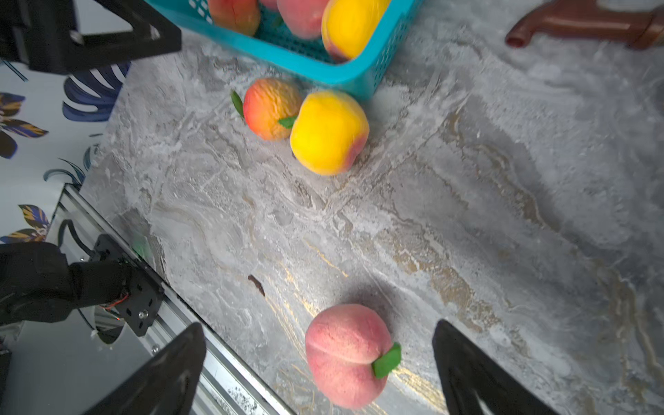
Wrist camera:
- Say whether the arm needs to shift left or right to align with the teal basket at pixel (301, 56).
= left
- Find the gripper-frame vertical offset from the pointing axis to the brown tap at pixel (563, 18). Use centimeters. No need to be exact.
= up: 13
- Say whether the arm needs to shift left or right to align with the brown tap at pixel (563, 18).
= right
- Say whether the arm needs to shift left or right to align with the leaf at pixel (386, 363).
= right
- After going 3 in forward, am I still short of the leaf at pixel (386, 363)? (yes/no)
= no
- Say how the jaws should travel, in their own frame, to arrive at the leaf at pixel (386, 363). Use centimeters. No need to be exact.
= right: 5, then down: 8, then forward: 4
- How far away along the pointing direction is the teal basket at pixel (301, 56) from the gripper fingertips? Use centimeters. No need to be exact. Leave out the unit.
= 16
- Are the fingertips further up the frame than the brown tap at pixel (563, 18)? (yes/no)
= no
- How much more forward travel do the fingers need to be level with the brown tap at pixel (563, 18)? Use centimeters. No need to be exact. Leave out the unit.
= 18
